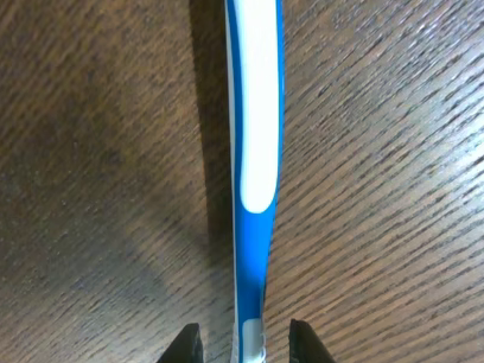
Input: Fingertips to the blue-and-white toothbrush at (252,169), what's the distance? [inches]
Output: around 1.8 inches
